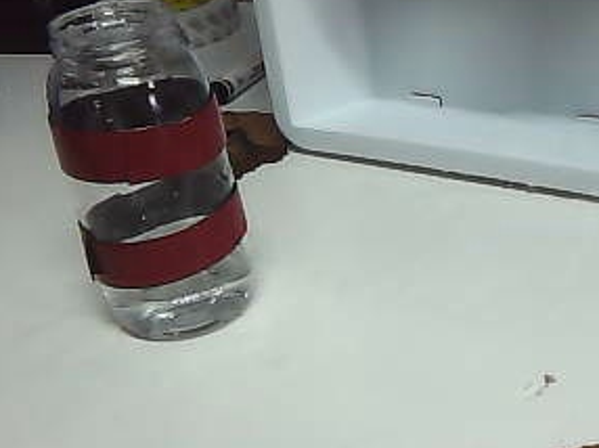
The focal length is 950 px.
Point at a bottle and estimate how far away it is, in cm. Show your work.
Position in the image: (135, 120)
Opposite edges: (103, 1), (192, 334)
Size in the image = √((192 − 103)² + (334 − 1)²) = 345 px
Actual size ≈ 13.6 cm
Distance from the camera = focal length × actual size / size in the image = 950 × 13.6 / 345 = 37.4 cm
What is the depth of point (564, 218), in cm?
46.7
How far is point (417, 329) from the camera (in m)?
0.397
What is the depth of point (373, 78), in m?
0.561
